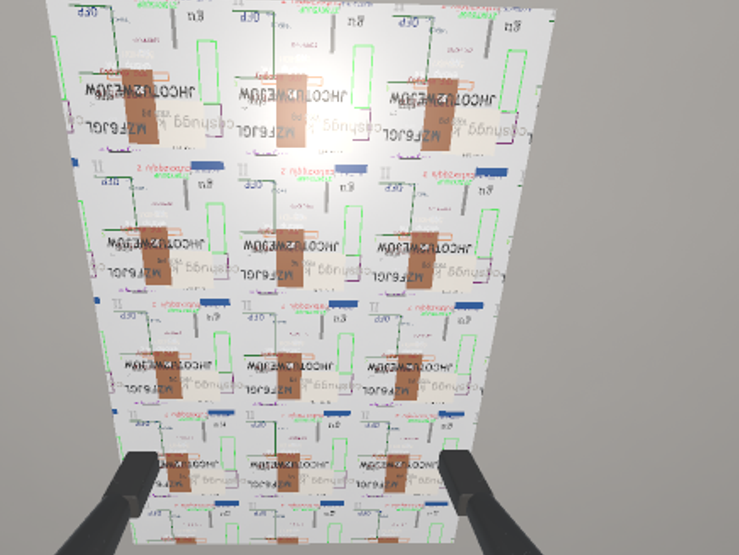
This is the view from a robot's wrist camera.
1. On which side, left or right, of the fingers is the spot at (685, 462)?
Right.
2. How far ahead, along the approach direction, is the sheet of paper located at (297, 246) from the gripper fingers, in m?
Around 0.108 m.
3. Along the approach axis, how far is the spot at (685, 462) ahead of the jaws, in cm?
Around 10.9 cm.
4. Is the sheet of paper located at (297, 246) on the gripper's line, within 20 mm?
No.
